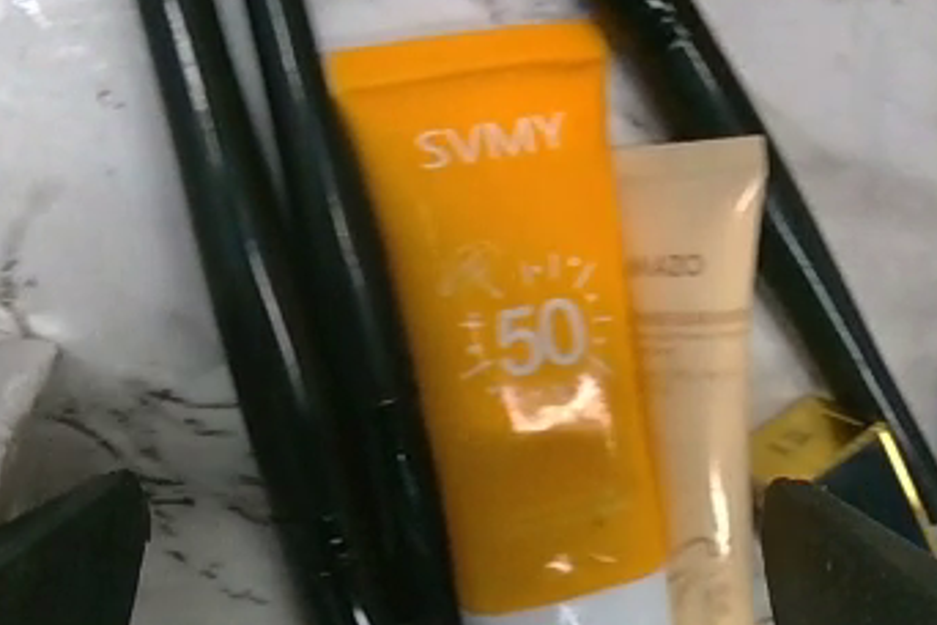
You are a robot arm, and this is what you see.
Q: To get to the gold-black lipstick at pixel (853, 464), must the orange tube at pixel (497, 382) move right or left in the picture?
A: Right
Q: Determine if the orange tube at pixel (497, 382) sits right or left of the beige tube at pixel (700, 492) in the picture.
A: Left
Q: quick one: in the image, would the orange tube at pixel (497, 382) go down or up to get to the beige tube at pixel (700, 492)?
A: Down
